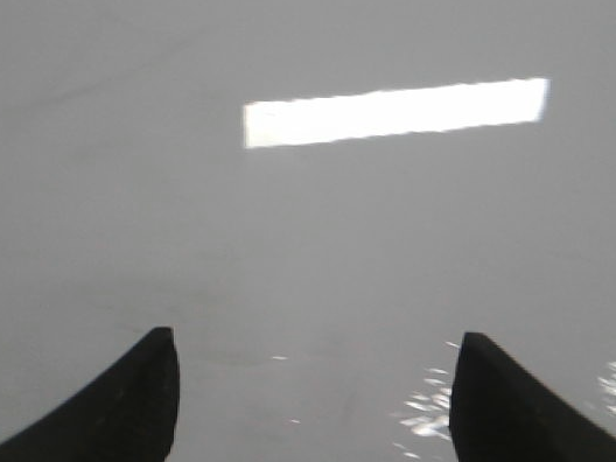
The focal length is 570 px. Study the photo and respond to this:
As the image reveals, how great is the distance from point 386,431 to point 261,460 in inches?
1.83

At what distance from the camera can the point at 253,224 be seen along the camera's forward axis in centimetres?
22.7

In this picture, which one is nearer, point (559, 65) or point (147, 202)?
point (147, 202)

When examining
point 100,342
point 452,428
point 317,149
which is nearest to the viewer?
point 452,428

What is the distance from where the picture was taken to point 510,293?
0.234 metres

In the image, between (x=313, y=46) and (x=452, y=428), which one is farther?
(x=313, y=46)

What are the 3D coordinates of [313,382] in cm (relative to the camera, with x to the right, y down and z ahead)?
(0.2, 5.6, 21.7)

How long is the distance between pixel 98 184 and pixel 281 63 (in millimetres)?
90

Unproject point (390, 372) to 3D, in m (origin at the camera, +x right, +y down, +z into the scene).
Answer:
(0.031, 0.054, 0.221)

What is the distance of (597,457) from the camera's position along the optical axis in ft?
0.245

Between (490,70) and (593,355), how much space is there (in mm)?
128

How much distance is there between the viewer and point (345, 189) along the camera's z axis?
23.5 cm

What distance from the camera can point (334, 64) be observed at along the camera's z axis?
245mm

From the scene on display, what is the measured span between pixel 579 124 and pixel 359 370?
0.148 metres

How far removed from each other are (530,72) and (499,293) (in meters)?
0.103

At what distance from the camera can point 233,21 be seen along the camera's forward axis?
243mm

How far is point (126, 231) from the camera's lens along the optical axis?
22.1 cm

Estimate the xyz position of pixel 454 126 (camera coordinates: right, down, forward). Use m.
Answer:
(0.063, -0.045, 0.247)

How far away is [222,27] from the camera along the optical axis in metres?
0.242

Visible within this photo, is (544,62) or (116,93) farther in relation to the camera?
(544,62)

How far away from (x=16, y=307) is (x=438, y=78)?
0.191 meters

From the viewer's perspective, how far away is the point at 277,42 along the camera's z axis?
24.4cm

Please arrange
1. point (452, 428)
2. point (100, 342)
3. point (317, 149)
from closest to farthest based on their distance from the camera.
1. point (452, 428)
2. point (100, 342)
3. point (317, 149)
